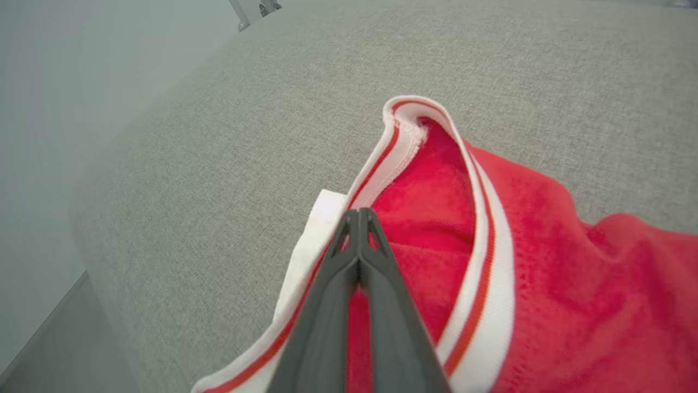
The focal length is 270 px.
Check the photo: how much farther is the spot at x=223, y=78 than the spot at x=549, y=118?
~16.4 centimeters
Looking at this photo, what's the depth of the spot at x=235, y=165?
~22.0 centimeters
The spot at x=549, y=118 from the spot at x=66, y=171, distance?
~78.4 centimeters
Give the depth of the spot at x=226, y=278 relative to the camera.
~16.8 centimeters
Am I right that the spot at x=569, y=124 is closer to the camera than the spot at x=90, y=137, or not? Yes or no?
Yes
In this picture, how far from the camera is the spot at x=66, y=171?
~52.0 centimeters
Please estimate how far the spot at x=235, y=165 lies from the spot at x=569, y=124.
~23.0 centimeters
